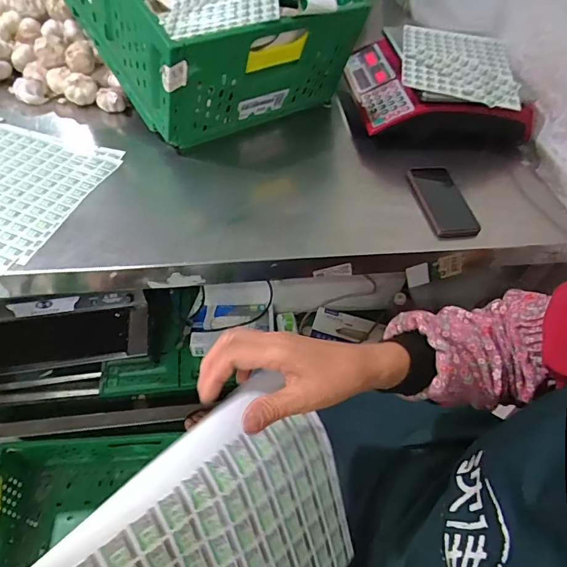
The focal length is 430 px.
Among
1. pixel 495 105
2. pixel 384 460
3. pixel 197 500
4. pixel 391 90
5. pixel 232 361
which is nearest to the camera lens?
pixel 197 500

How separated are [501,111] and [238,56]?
1.534 feet

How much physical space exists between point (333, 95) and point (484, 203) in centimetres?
39.2

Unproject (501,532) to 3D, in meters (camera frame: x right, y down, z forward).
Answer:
(0.154, 0.176, 0.304)

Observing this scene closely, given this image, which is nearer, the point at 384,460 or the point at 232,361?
the point at 232,361

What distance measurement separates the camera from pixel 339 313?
3.959 ft

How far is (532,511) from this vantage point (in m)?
0.274

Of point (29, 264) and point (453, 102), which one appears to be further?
point (453, 102)

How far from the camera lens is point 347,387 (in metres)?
0.339

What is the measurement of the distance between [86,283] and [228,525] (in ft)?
1.395

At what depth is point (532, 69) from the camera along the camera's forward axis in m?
0.807

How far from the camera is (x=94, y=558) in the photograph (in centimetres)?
26.0

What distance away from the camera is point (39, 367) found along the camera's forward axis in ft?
3.395

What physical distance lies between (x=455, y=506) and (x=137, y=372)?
92.5 centimetres

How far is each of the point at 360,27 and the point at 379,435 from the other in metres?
0.710

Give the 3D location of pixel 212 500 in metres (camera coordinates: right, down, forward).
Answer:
(-0.050, 0.155, 0.308)

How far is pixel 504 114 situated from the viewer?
77.1 centimetres

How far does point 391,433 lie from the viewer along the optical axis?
0.562m

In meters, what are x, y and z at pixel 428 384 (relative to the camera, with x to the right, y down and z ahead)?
(0.134, 0.094, 0.397)

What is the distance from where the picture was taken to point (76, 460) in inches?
43.57

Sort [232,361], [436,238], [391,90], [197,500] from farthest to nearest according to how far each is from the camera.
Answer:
1. [391,90]
2. [436,238]
3. [232,361]
4. [197,500]

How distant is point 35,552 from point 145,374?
47.1 centimetres

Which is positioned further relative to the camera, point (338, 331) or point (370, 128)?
point (338, 331)
